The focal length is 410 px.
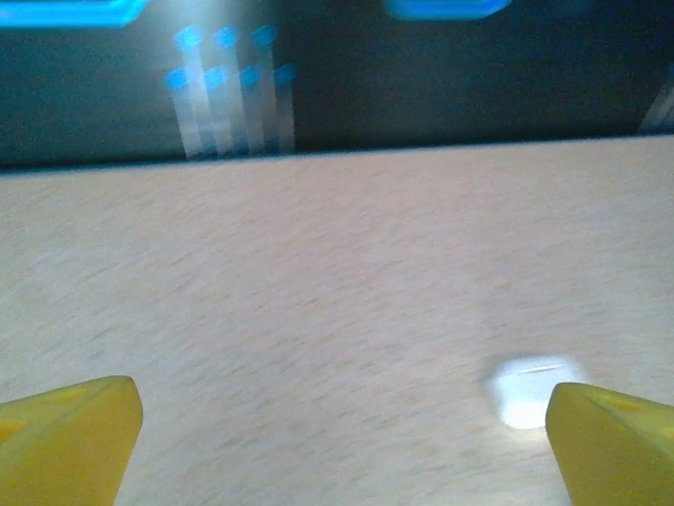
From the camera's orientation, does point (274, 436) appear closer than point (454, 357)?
Yes

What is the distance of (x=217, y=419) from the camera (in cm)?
25.8

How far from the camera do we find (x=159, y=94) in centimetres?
44.1

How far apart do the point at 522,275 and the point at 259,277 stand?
0.744ft

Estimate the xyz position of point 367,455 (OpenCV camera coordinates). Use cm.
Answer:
(1.8, 12.2, 24.4)

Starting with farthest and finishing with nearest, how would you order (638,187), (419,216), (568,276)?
1. (638,187)
2. (419,216)
3. (568,276)

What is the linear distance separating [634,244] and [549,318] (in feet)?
0.485

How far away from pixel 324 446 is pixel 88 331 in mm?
195

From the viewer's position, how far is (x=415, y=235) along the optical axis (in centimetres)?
38.9

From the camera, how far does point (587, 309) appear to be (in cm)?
32.9

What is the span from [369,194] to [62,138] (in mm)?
351

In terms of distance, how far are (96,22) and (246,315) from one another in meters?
0.321

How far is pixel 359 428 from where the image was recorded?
256mm

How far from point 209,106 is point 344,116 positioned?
157mm

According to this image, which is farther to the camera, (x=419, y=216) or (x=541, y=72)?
(x=541, y=72)

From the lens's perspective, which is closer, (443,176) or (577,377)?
(577,377)

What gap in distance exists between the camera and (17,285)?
0.334m

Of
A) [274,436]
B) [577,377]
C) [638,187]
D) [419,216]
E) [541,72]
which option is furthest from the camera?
[541,72]

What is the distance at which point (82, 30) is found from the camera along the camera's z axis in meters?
0.390

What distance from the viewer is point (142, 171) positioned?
45.8 cm

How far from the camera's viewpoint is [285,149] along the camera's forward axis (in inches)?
19.98

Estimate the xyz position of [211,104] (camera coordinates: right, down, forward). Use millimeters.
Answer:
(-141, -165, 457)

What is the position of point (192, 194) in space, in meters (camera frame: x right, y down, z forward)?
(-0.152, -0.061, 0.429)
